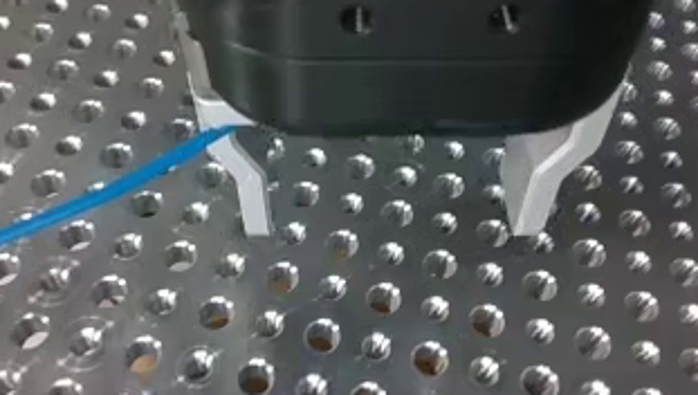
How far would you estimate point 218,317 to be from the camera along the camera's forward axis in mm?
181

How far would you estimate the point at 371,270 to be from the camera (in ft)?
0.622

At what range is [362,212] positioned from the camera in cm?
20.0

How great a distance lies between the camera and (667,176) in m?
0.221

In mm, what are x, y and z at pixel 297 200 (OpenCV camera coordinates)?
(-15, 1, 204)

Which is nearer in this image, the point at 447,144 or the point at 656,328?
the point at 656,328

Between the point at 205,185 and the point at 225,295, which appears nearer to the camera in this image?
the point at 225,295

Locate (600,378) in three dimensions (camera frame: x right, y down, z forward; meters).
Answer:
(0.065, 0.047, 0.179)

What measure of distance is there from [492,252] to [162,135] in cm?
10.5

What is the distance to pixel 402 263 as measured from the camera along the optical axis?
0.192m

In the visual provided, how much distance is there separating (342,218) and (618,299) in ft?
0.265

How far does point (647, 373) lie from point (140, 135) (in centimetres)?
15.8

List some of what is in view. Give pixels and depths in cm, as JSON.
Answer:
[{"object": "bench", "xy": [328, 351], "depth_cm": 17.5}]

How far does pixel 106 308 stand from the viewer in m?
0.174

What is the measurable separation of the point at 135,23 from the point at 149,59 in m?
0.022

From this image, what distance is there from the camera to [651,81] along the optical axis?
0.246 meters

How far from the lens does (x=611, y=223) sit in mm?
208

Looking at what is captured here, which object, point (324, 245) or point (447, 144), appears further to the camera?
point (447, 144)
